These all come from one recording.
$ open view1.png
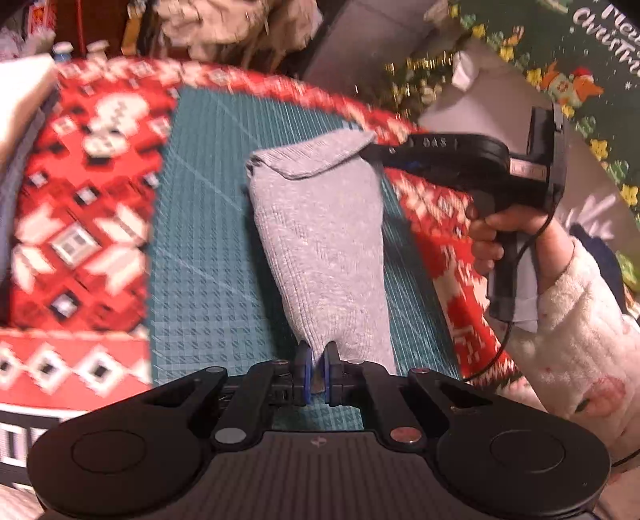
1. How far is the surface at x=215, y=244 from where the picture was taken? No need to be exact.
0.24 m.
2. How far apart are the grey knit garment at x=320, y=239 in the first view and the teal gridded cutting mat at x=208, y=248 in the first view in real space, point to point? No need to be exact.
0.10 m.
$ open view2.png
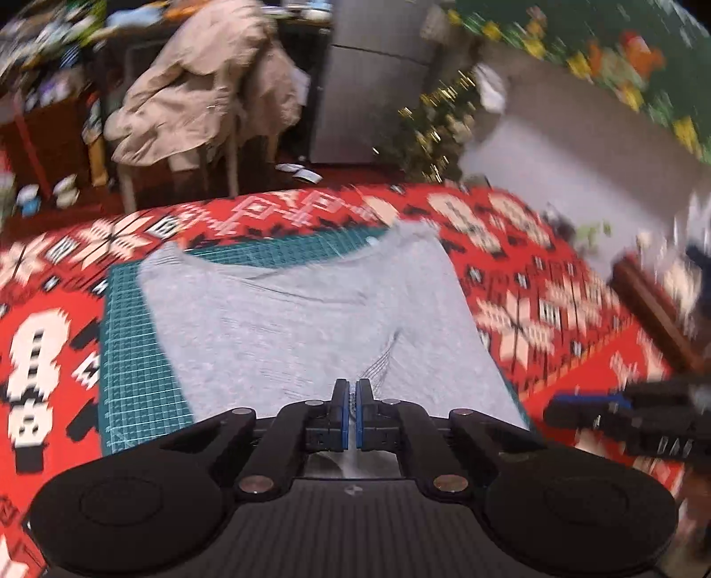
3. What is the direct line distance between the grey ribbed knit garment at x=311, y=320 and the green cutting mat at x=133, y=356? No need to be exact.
0.13 m.
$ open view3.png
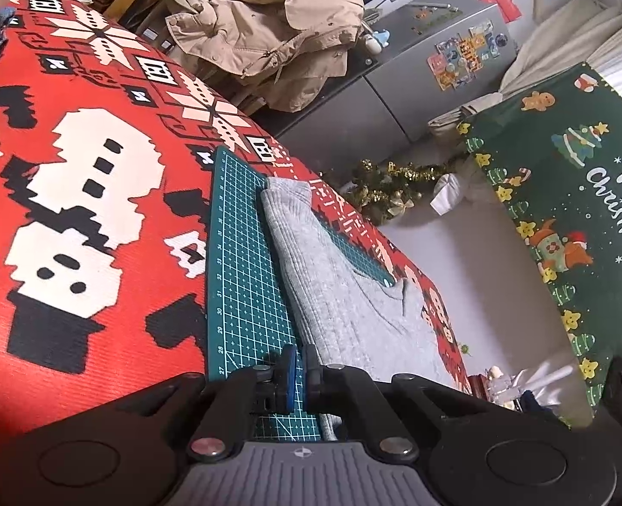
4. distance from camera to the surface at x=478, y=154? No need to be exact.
1.19 m.
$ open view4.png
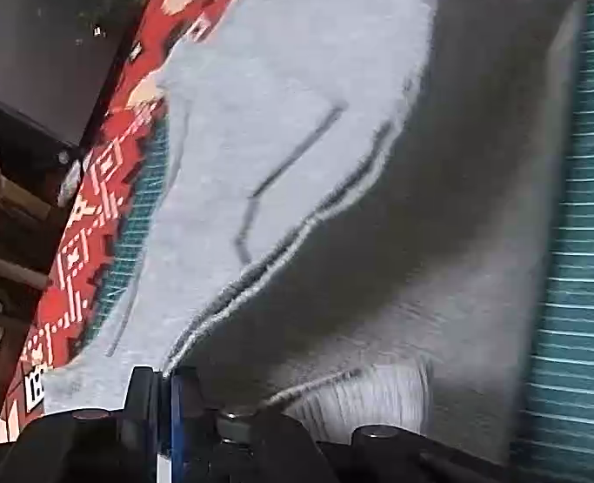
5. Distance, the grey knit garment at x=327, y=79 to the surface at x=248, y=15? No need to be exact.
0.11 m.
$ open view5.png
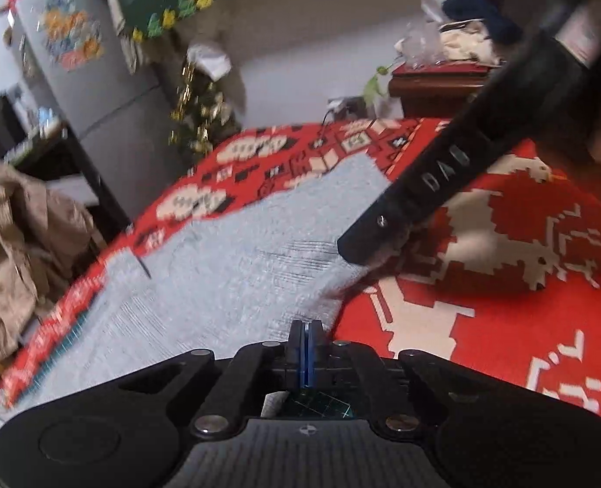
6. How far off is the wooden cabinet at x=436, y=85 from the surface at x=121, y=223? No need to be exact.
1.44 m.
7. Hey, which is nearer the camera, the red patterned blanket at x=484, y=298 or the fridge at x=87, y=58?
The red patterned blanket.
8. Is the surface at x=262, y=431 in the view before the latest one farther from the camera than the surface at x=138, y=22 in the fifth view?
No.
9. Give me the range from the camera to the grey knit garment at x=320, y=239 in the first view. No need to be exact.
0.21 m.
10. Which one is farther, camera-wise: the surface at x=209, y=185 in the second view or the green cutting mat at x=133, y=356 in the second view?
The surface at x=209, y=185 in the second view.
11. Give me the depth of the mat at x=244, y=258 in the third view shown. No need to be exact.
0.19 m.
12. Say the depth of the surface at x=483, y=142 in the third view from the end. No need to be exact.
1.19 m.
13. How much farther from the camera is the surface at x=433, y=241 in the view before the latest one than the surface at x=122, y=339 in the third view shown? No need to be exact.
0.11 m.
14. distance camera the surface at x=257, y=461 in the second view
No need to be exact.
0.07 m.
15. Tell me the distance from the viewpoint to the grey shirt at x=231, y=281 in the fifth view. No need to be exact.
0.23 m.
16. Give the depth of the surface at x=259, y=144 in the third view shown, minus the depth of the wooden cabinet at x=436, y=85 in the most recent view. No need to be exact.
-0.19 m.
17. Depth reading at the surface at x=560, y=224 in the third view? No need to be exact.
0.89 m.
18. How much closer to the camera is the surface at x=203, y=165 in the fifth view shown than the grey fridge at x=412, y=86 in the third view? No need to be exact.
0.86 m.
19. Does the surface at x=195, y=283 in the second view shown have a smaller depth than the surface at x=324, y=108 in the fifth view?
Yes.
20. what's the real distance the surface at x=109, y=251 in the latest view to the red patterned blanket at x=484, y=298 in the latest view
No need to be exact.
0.42 m.
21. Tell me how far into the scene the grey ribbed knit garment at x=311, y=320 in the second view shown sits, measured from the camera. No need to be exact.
0.23 m.
